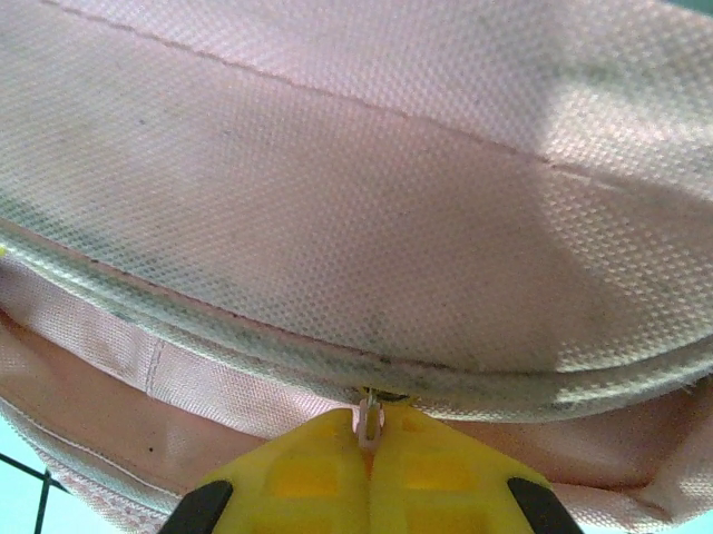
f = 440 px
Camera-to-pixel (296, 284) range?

Approximately 10.0 centimeters.

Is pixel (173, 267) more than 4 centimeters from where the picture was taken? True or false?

True.

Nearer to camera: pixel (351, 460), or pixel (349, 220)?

Pixel (351, 460).

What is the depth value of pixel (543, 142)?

Approximately 9.2 centimeters.

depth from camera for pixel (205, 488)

Approximately 6.2 centimeters.

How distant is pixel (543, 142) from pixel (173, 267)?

Approximately 8.7 centimeters.

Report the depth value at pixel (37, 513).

Approximately 22.6 centimeters.

